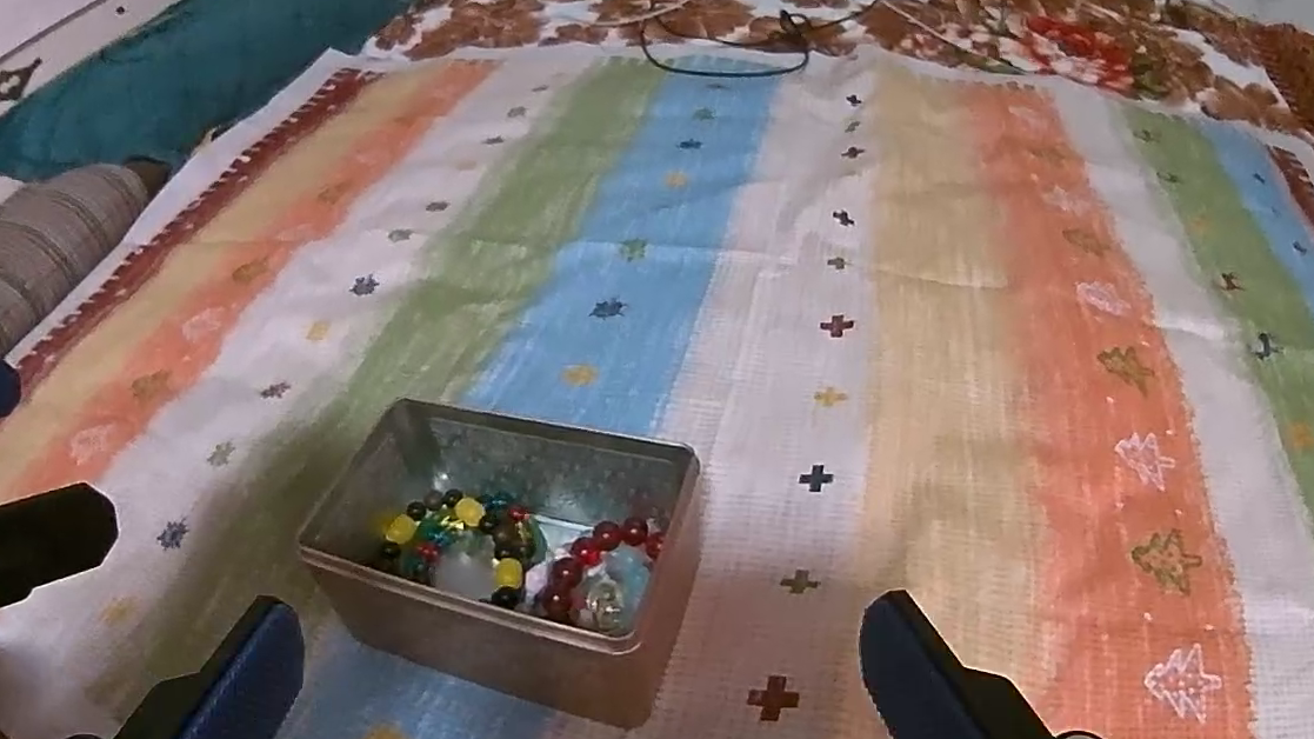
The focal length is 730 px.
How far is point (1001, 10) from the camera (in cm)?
70.6
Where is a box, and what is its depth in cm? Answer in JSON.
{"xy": [572, 474], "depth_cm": 31.5}
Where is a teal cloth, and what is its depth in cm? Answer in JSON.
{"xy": [193, 71], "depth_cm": 75.8}
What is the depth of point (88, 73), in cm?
75.9
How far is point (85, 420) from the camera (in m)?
0.442
